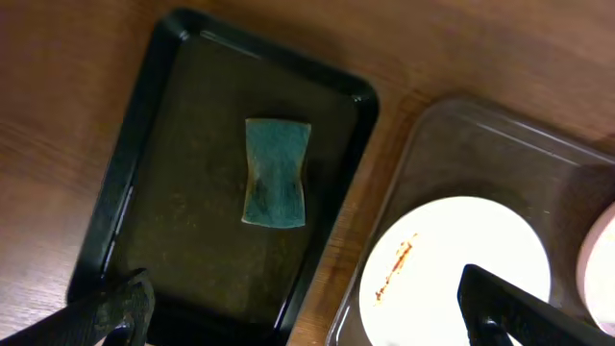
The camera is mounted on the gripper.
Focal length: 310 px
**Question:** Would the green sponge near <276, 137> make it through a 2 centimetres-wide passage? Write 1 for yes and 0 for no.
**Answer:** 0

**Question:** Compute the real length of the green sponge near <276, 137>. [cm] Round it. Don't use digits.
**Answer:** nine centimetres

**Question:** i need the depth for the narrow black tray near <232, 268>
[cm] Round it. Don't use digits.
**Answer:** thirty centimetres

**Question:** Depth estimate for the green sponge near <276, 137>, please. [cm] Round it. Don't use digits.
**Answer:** twenty-six centimetres

